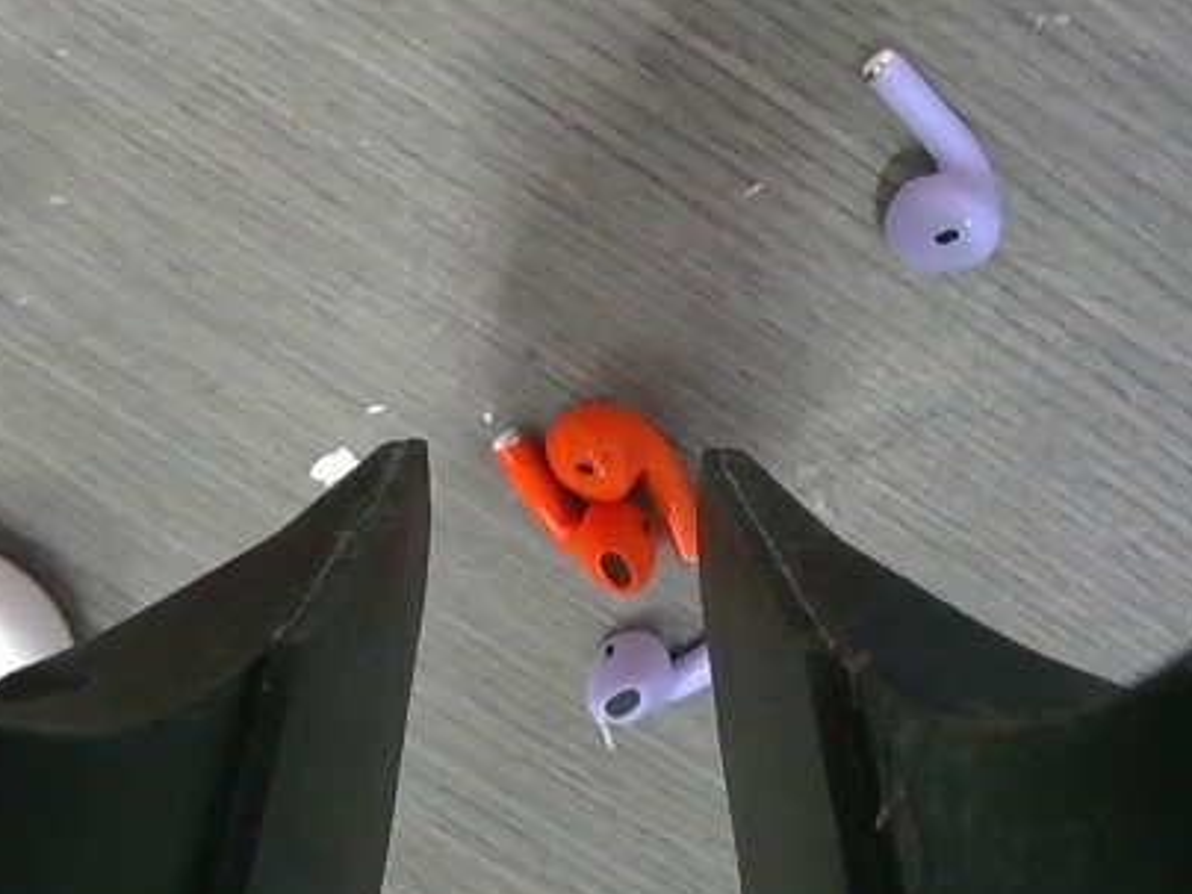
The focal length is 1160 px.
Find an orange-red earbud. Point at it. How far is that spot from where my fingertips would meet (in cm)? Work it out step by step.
Where the fingertips would meet: at (560, 471), depth: about 14.9 cm
Orange-red earbud: at (603, 449), depth: about 17.9 cm
Ahead = object depth - fingertip depth = 17.9 - 14.9 = 3.0 cm
Right of the fingertips: about 0.6 cm
Down from the fingertips: about 0.0 cm
Distance = sqrt(ahead^2 + right^2 + down^2) = sqrt(3.0^2 + 0.6^2 + 0.0^2) = 3.1 cm
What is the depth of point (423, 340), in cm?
18.6
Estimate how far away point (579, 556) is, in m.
0.19
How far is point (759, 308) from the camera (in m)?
0.18
